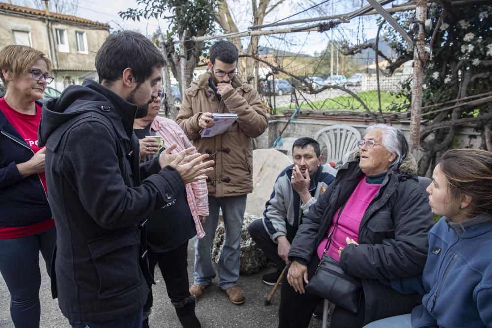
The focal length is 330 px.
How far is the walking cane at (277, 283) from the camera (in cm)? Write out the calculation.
Edges: (287, 263), (266, 306)
Physical span ≈ 38.5 cm
Apparent span = √((287 - 266)² + (306 - 263)²) = 48 px
Distance = focal length · physical span / apparent span = 330 · 38.5 / 48 = 264.7 cm
